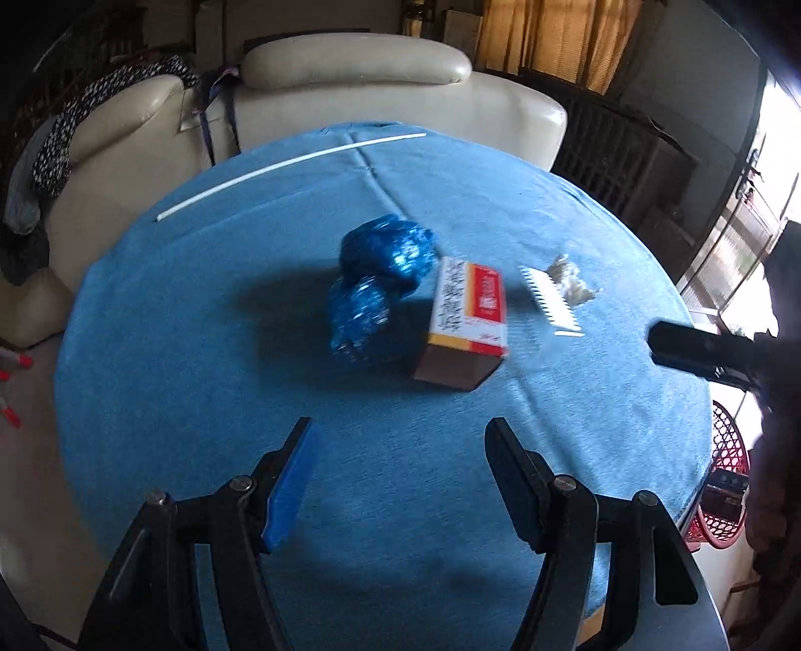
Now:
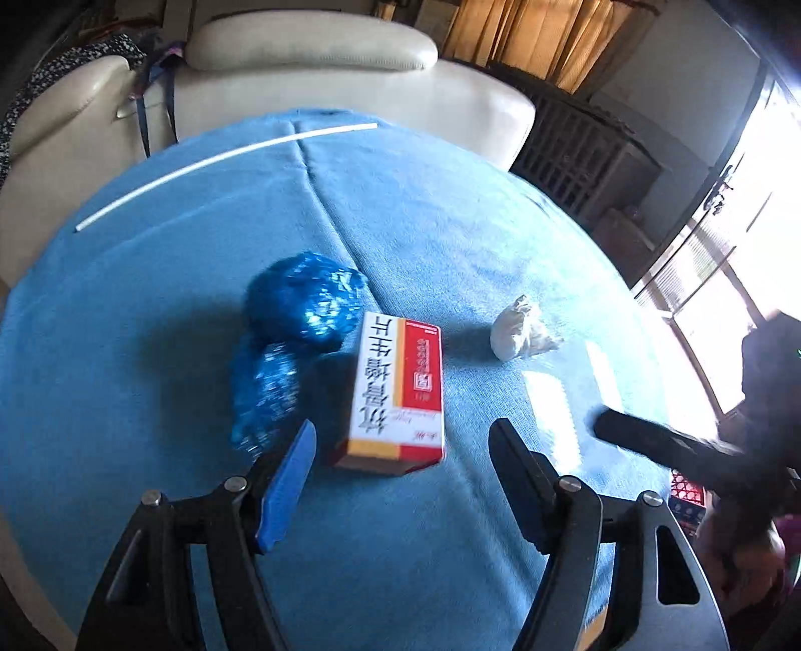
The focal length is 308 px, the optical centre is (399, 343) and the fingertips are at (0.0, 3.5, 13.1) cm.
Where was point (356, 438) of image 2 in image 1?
[435, 332]
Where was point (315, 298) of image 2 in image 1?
[398, 243]
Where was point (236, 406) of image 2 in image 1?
[333, 323]
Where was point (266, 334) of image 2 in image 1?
[357, 272]
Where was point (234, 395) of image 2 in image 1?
[331, 317]
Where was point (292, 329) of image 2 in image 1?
[381, 265]
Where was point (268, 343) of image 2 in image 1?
[361, 277]
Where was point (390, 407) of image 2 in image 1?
[463, 315]
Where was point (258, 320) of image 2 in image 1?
[351, 262]
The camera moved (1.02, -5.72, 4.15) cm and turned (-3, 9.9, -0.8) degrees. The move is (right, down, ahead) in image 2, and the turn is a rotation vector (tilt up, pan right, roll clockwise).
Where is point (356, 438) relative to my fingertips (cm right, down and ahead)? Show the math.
Same point in image 1: (435, 332)
Lens distortion: small
Without the rotation = (435, 332) rotated by (3, -9.9, 0.8) degrees = (382, 316)
Disparity in y = 316 - 438 = -122 px
Pixels from centre = 316 - 343 = -27 px
Depth = (focal length * move down - pixels from centre * move ahead) / disparity = (308 * (-5.72) - (-27) * 4.15) / (-122) = (-1761.76 - (-112.05)) / (-122) = -1649.71 / (-122) = 13.5 cm
Right of the camera ~ -2.0 cm
Down from the camera ~ 4.3 cm
From the fingertips = (right, down, depth) - fingertips = (-2.0, 4.3, 13.5) - (0.0, 3.5, 13.1) = (-2.0, 0.8, 0.4) cm
Between the fingers? yes
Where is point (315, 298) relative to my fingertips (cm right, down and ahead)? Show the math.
Same point in image 1: (398, 243)
Lens distortion: small
Without the rotation = (398, 243) rotated by (3, -9.9, 0.8) degrees = (345, 223)
Disparity in y = 223 - 298 = -75 px
Pixels from centre = 223 - 343 = -120 px
Depth = (focal length * move down - pixels from centre * move ahead) / disparity = (308 * (-5.72) - (-120) * 4.15) / (-75) = (-1761.76 - (-498)) / (-75) = -1263.76 / (-75) = 16.9 cm
Right of the camera ~ -4.8 cm
Down from the camera ~ -2.5 cm
From the fingertips = (right, down, depth) - fingertips = (-4.8, -2.5, 16.9) - (0.0, 3.5, 13.1) = (-4.8, -6.0, 3.8) cm
Between the fingers? no
